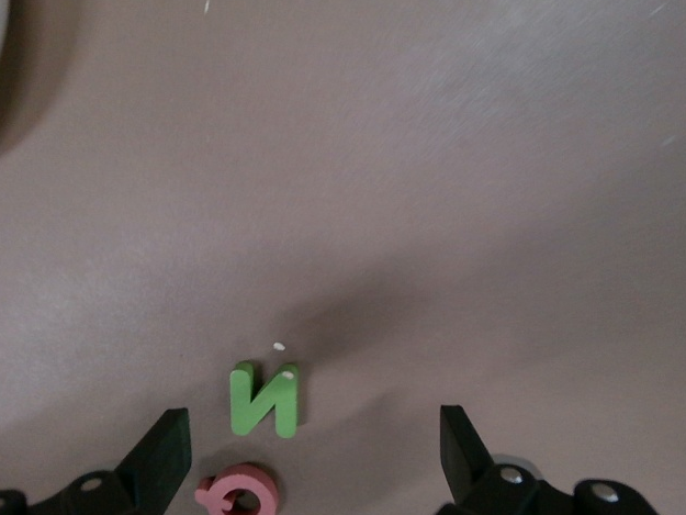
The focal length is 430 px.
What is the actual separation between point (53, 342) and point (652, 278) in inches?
10.67

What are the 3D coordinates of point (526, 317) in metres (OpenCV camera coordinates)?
(0.080, 0.026, 0.185)

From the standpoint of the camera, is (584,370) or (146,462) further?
(584,370)

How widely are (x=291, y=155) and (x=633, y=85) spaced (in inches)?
5.57

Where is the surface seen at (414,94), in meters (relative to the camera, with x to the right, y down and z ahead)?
(0.029, -0.067, 0.174)

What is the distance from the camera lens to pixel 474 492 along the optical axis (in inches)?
3.81

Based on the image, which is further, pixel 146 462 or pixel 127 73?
pixel 127 73

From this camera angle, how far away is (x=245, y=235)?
18.6 centimetres

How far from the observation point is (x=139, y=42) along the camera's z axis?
17.6cm

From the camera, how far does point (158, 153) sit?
0.182 metres

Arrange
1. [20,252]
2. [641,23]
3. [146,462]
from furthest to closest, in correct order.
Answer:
[20,252]
[641,23]
[146,462]

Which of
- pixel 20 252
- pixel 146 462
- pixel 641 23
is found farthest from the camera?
pixel 20 252

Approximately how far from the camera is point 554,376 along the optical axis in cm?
18.8

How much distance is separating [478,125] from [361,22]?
0.063 meters

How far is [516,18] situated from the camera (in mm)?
168

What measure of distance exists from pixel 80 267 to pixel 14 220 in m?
0.036

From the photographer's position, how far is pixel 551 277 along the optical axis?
182 mm

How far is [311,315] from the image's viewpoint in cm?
19.0

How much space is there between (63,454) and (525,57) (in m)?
0.278

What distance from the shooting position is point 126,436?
20.3 centimetres

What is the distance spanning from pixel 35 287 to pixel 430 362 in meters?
0.184

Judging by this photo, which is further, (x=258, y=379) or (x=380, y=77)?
(x=258, y=379)

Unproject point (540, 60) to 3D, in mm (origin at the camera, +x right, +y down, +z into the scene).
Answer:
(79, -79, 170)
